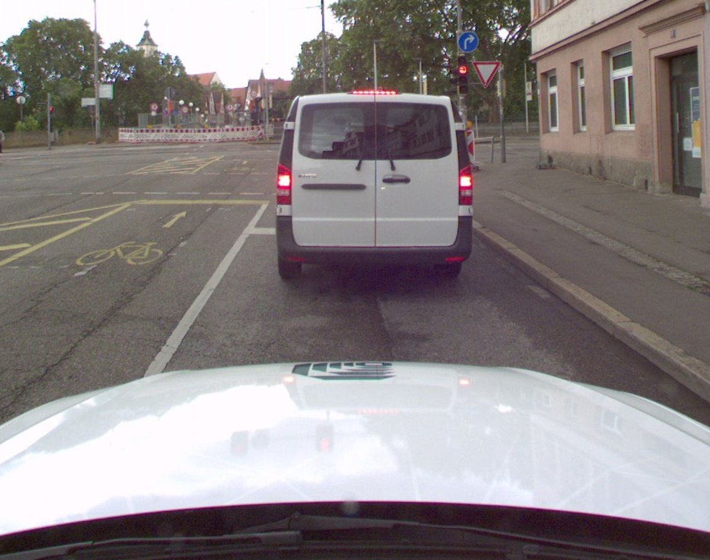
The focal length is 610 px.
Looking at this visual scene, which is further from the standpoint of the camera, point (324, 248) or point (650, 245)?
point (650, 245)

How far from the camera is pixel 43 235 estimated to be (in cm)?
867

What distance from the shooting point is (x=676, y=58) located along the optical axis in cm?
1092

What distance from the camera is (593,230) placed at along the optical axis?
8.61 metres

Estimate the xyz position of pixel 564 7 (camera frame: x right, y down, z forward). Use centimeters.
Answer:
(556, -701, 1518)

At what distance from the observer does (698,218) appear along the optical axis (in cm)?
912

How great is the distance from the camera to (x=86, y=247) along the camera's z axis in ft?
25.8

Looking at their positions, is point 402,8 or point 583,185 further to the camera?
point 402,8

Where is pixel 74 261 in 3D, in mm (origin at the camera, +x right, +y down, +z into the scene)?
(-3239, -234, 7114)

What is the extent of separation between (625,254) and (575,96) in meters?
9.94

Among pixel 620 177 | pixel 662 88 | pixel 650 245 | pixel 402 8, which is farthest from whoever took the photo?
pixel 402 8

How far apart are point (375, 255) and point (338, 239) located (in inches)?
14.0

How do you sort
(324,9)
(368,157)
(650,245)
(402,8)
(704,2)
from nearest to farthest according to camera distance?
(368,157) < (650,245) < (704,2) < (402,8) < (324,9)

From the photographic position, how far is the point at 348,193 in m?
5.58

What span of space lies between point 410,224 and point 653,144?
26.1ft

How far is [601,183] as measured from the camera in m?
13.4

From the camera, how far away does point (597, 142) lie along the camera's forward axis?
14.3m

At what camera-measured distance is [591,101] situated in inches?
565

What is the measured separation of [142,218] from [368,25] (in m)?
36.4

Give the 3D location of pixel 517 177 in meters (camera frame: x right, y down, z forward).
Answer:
(4.06, -2.57, 15.37)

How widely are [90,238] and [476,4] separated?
39.5 metres

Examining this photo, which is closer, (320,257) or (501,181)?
(320,257)

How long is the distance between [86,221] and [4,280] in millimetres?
3474
